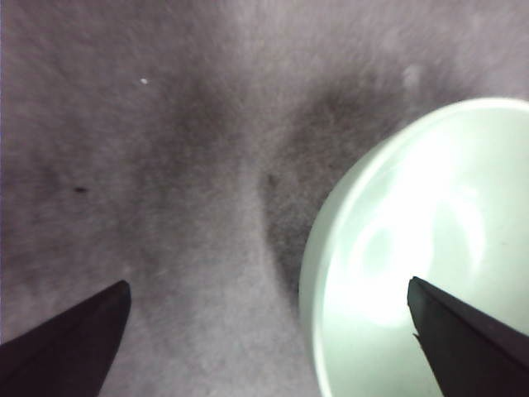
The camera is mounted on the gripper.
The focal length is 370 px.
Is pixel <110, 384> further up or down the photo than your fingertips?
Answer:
down
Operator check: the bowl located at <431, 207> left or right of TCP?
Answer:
right
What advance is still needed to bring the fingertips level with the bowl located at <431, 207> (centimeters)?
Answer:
5.5
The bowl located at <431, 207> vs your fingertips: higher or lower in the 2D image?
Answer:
higher
